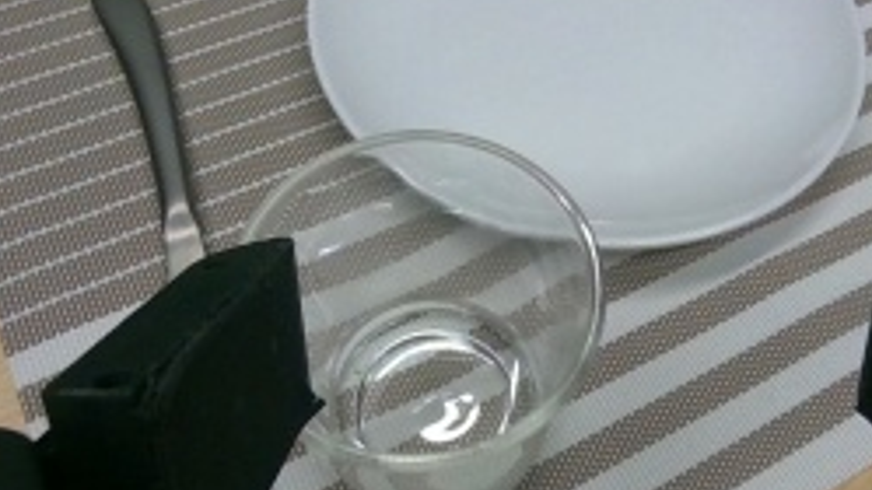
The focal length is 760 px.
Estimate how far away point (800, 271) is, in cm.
25.5
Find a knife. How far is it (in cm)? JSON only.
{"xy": [124, 8], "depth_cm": 27.2}
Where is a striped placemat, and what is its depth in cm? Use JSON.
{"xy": [709, 432], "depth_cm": 22.9}
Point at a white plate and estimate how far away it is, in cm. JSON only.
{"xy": [618, 29], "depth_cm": 29.0}
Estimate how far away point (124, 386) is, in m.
0.069
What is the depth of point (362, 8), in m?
0.275
